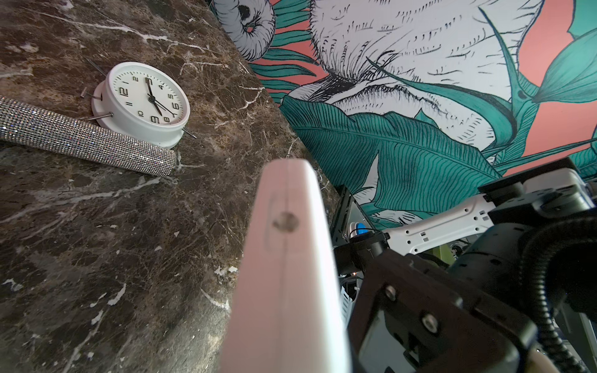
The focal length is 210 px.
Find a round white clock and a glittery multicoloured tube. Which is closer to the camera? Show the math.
Round white clock: at (137, 94), depth ~ 29.1 cm
Glittery multicoloured tube: at (98, 143), depth ~ 23.9 cm
Compare the depths: 23.9 < 29.1
Closer to the camera: glittery multicoloured tube
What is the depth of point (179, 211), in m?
0.310
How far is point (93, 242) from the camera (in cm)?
22.9
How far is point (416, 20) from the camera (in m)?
0.503
